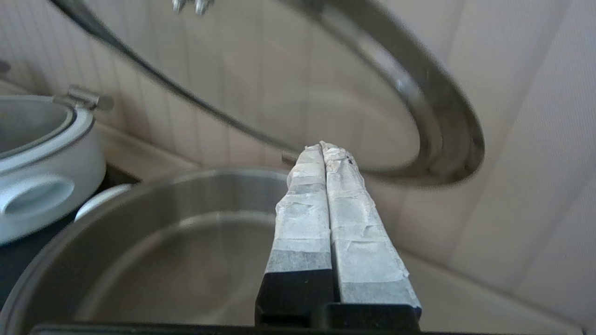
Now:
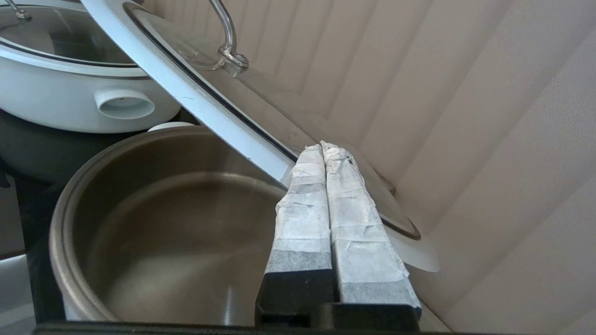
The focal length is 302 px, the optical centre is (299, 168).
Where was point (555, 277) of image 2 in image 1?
[529, 191]
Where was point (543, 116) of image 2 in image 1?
[466, 47]
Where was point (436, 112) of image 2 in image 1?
[367, 78]
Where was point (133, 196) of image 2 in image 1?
[90, 295]
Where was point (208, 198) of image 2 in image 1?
[176, 256]
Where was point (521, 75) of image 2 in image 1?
[432, 15]
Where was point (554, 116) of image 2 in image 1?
[476, 44]
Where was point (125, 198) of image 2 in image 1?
[81, 304]
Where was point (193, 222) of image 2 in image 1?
[171, 289]
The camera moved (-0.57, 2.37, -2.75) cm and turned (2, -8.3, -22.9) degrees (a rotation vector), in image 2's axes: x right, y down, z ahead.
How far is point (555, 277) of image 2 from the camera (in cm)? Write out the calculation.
Same point in image 1: (529, 191)
Lens distortion: small
Without the rotation = (529, 191) rotated by (-2, 8.3, 22.9) degrees = (574, 315)
Shift in y = 315 - 277 = 38 px
Pixels from centre = 315 - 168 = 147 px
Depth = (focal length * move down - pixels from centre * move ahead) / shift = (302 * 2.37 - 147 * (-2.75)) / 38 = (715.74 - (-404.25)) / 38 = 1119.99 / 38 = 29.5 cm
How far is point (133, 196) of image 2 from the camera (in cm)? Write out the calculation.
Same point in image 1: (90, 295)
Lens distortion: small
Without the rotation = (90, 295) rotated by (-2, 8.3, 22.9) degrees = (116, 219)
Shift in y = 219 - 196 = 23 px
Pixels from centre = 219 - 168 = 51 px
Depth = (focal length * move down - pixels from centre * move ahead) / shift = (302 * 2.37 - 51 * (-2.75)) / 23 = (715.74 - (-140.25)) / 23 = 855.99 / 23 = 37.2 cm
